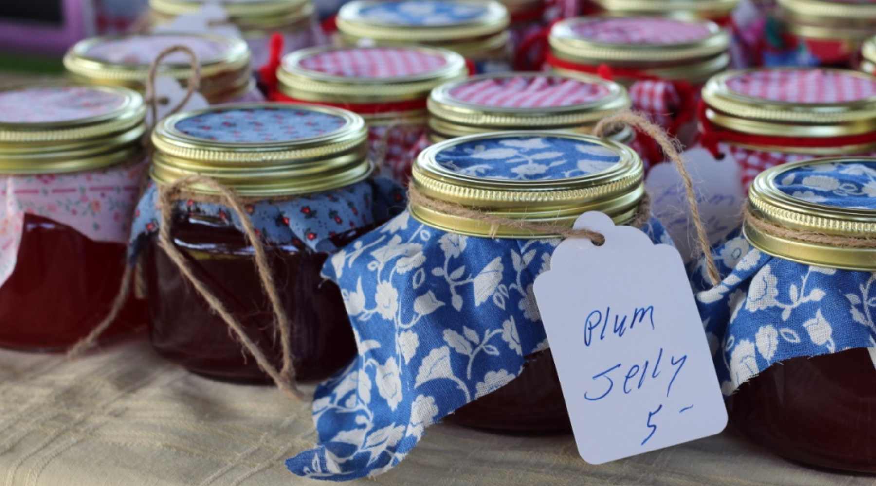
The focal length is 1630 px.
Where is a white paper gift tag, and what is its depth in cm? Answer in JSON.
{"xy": [627, 344], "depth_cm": 54.5}
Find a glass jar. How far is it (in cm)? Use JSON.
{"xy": [281, 209], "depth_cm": 59.1}
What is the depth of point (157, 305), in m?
0.628
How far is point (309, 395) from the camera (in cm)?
61.3
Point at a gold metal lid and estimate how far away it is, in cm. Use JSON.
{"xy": [526, 180], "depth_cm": 54.7}
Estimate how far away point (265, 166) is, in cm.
58.9
